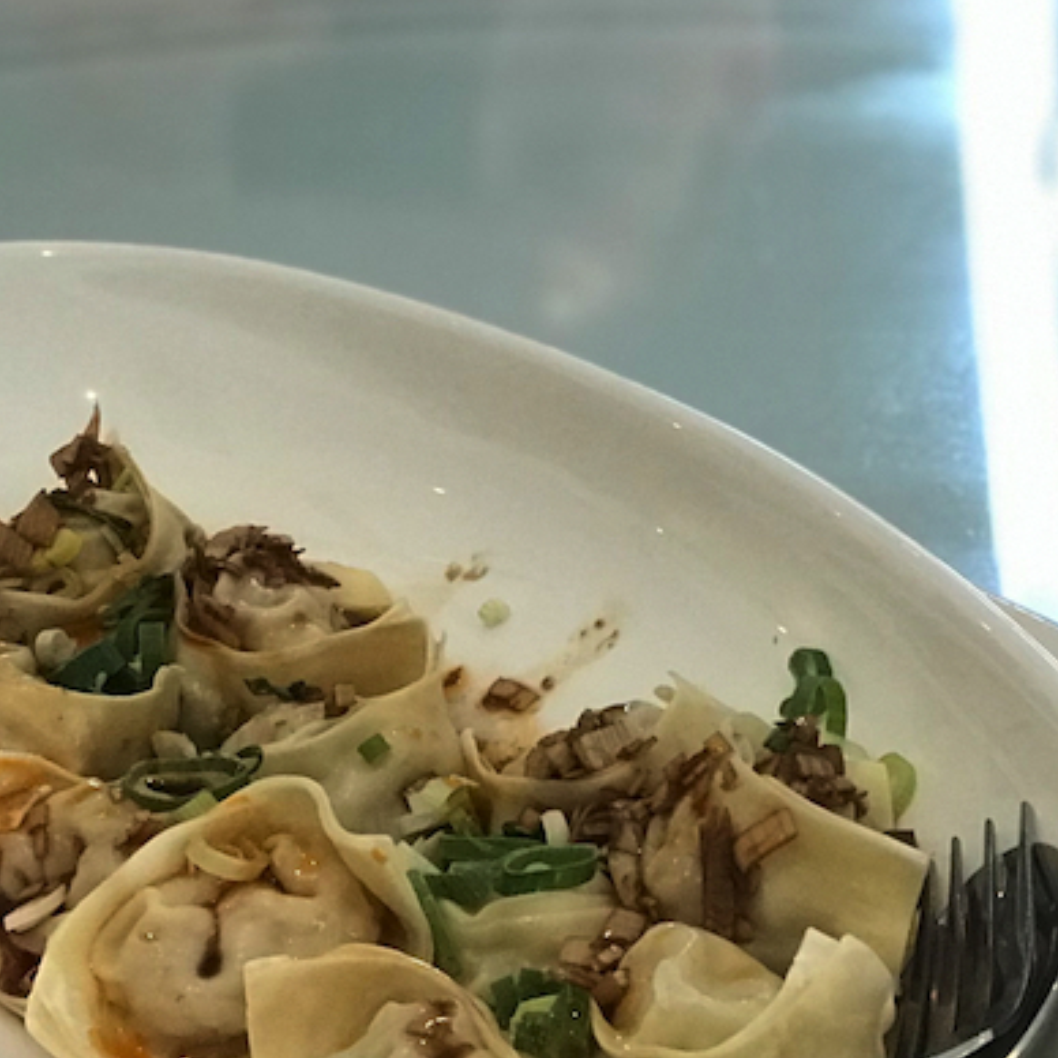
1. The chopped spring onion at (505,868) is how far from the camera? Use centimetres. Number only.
66
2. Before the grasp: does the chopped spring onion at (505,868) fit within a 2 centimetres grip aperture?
Yes.
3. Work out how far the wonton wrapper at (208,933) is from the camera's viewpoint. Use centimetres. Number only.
65
